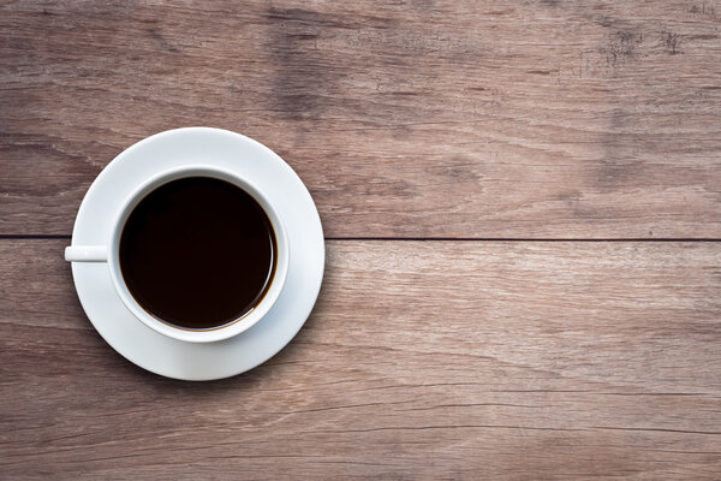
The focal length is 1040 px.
[INFO] depth of the white saucer (m): 0.60
[INFO] depth of the black coffee (m): 0.59
[INFO] the white coffee cup depth (from camera) (m): 0.56
[INFO] the black coffee @ (197, 253) distance from the white saucer @ (286, 207) (m): 0.06
[INFO] point (398, 372) distance from viewpoint (m): 0.63
[INFO] depth to point (182, 279) (m): 0.59
